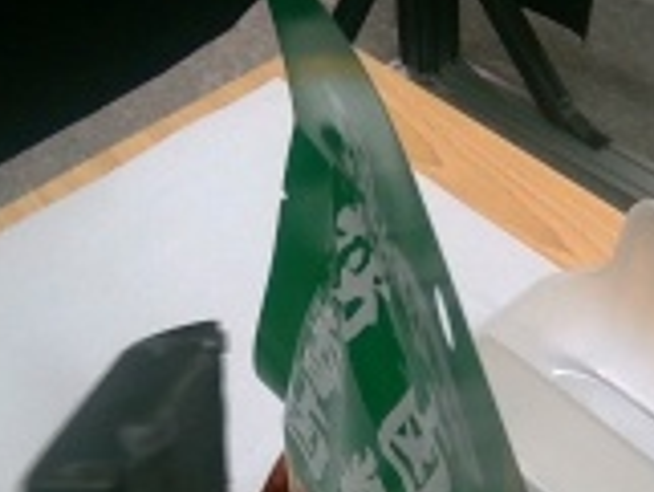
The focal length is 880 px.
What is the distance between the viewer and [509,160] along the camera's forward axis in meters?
0.47

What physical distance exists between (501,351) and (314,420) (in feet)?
0.42

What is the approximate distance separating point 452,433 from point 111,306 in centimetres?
31.4

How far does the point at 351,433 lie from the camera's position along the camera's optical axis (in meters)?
0.16

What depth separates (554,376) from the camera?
342 millimetres

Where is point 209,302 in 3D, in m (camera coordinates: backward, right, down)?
(-0.404, -0.052, 0.027)

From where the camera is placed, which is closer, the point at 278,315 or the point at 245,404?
the point at 278,315

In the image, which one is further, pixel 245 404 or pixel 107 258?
pixel 107 258

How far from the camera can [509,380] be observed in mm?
295

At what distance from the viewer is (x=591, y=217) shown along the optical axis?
43.6 centimetres

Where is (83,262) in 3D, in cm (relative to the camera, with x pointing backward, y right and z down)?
(-43.1, -11.5, 0.9)

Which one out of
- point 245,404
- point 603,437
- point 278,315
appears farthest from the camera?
point 245,404

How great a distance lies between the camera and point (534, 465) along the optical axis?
12.17 inches

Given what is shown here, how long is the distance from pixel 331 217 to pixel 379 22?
1.56 meters

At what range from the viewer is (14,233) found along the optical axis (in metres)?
0.45

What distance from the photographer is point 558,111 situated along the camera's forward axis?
1.42m

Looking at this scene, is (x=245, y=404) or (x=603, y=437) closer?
(x=603, y=437)

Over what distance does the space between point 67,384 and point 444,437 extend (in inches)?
11.31

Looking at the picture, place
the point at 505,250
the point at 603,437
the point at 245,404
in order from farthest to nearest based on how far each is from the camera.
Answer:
the point at 505,250 > the point at 245,404 > the point at 603,437

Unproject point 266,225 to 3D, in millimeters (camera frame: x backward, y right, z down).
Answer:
(-435, -29, -9)

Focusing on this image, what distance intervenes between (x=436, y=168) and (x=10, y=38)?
0.95 m

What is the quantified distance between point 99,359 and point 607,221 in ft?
0.82

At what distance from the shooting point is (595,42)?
5.208 ft
